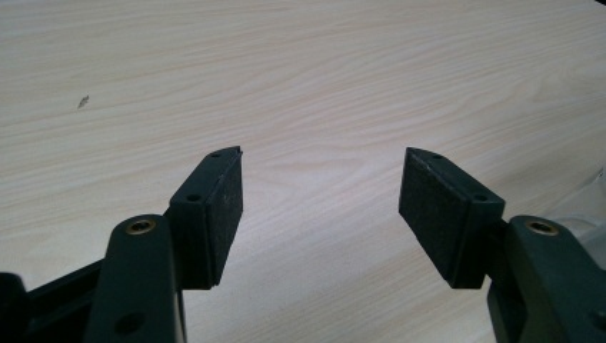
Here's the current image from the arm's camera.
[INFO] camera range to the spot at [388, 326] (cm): 16.8
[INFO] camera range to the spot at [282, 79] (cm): 29.6
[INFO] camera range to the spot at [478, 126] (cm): 27.4
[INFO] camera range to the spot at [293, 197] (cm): 21.5
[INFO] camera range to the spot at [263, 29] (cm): 35.0
